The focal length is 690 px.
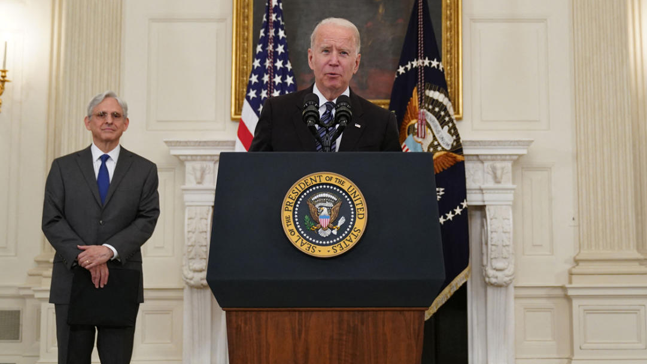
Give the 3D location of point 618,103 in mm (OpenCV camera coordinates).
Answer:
(2591, -686, 6038)

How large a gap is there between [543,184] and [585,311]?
1.13 m

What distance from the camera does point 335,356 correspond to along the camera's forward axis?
66.1 inches

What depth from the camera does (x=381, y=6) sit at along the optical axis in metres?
6.19

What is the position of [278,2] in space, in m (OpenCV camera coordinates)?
(-0.39, -1.53, 5.93)

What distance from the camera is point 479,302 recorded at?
595 centimetres

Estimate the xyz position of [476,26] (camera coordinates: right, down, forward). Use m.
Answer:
(1.37, -1.40, 6.19)

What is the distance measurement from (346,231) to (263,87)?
13.9 ft

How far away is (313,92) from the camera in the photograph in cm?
252

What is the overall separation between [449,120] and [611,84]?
5.04ft

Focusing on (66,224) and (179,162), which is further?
(179,162)

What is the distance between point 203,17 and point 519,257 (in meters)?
3.51

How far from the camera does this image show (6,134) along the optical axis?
20.8 ft

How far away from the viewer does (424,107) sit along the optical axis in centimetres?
588

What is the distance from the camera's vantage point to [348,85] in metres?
2.48

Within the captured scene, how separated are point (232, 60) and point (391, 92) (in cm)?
143

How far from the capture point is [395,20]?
20.3 ft

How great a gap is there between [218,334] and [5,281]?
2.04 meters

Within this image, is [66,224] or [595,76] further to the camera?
[595,76]

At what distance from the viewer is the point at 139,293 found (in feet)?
10.6

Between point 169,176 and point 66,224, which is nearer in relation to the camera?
point 66,224
